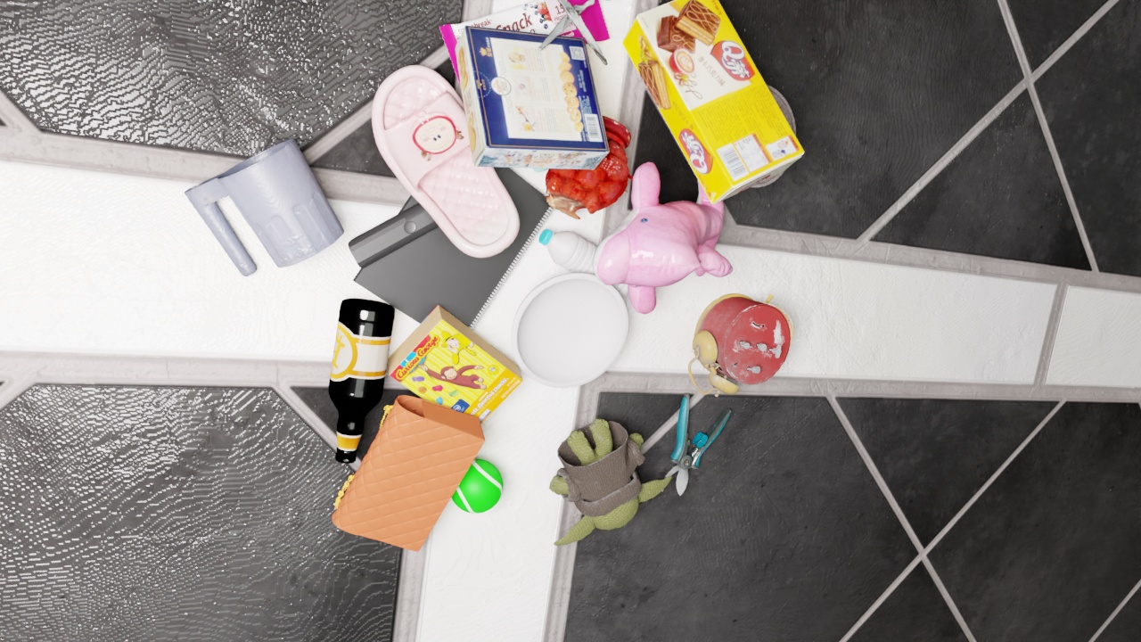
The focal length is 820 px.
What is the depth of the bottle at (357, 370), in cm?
90.5
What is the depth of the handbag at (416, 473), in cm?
94.1
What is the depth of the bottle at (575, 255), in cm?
100.1
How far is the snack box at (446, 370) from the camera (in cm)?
94.9
